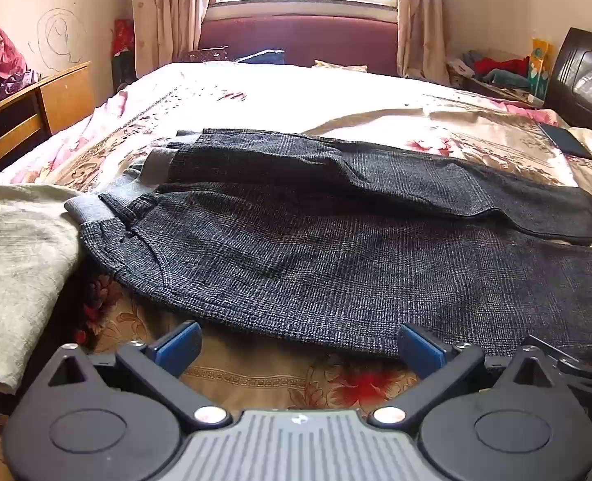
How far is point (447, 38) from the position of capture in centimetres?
163.6

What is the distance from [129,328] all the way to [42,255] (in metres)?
0.093

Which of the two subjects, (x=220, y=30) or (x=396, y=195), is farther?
(x=220, y=30)

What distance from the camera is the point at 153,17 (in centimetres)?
156.7

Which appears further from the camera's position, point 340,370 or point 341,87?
point 341,87

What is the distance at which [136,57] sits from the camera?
1.709m

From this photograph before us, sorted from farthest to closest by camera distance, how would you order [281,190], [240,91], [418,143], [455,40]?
1. [455,40]
2. [240,91]
3. [418,143]
4. [281,190]

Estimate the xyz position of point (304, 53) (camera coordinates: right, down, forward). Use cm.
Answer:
(5.5, -129.4, 182.5)

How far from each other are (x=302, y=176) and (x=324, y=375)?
209 millimetres

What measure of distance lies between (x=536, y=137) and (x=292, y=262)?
2.890 ft

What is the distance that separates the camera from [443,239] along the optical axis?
0.983ft

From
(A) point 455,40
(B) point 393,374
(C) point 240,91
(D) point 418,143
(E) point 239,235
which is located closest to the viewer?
(B) point 393,374

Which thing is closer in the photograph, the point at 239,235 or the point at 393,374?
the point at 393,374

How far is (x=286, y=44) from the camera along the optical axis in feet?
5.898

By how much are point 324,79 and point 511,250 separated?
786 millimetres

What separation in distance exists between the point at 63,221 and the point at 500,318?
0.399 metres

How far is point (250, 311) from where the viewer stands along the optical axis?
8.27 inches

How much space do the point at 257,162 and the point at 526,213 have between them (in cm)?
37.9

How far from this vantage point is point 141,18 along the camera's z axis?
5.076 ft

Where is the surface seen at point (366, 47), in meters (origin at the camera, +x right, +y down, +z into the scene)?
(0.485, -1.356, 1.781)

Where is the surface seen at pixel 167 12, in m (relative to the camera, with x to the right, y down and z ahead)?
(-0.901, -1.622, 1.553)

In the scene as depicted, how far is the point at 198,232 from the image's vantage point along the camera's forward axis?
0.268 meters

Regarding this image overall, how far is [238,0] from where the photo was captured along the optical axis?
5.651 ft
